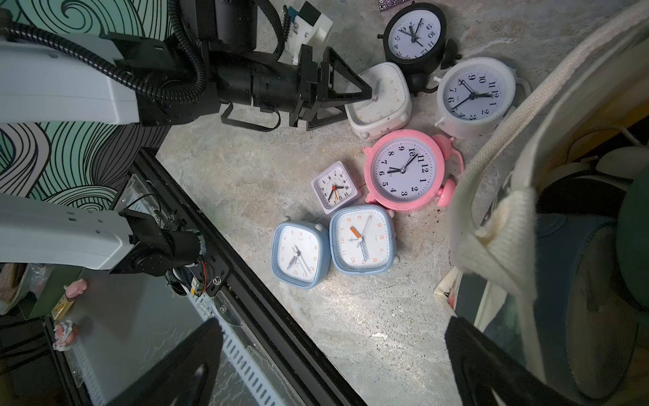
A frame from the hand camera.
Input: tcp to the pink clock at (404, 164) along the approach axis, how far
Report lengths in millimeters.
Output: 252 mm.
